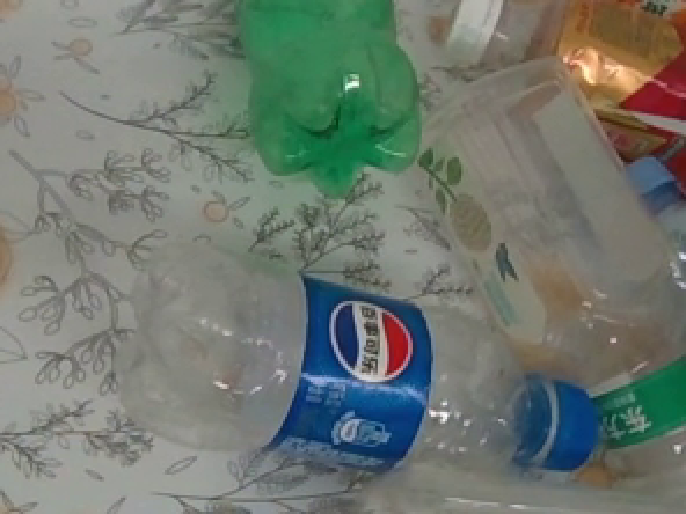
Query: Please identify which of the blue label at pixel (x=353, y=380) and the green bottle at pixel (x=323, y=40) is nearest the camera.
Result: the blue label
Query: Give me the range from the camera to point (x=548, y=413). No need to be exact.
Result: 319 millimeters
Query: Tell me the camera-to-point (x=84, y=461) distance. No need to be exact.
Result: 297 millimeters
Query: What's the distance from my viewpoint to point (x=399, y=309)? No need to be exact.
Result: 293 millimeters
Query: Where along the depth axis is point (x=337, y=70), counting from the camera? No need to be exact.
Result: 310 millimeters
